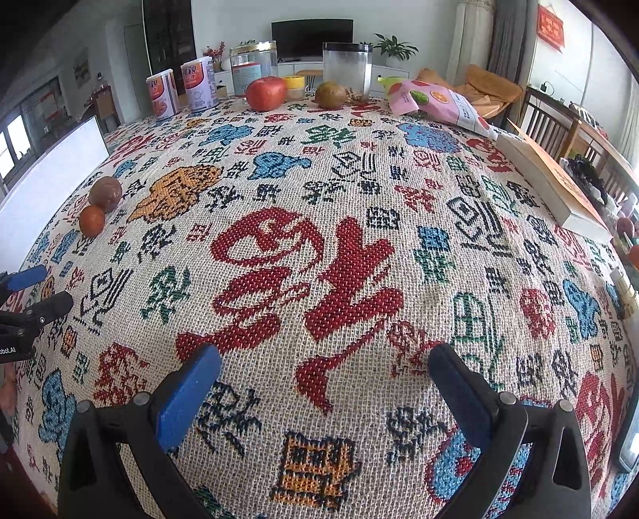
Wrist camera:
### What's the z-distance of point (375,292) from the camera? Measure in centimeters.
roughly 13.1 cm

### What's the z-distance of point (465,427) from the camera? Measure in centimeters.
roughly 6.5 cm

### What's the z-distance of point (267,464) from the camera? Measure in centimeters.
roughly 7.9 cm

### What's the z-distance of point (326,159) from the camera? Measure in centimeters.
roughly 21.3 cm

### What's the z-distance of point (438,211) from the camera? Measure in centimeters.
roughly 16.8 cm

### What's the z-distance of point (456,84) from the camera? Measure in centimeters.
roughly 159.1 cm

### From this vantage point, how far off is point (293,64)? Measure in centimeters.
roughly 188.9 cm

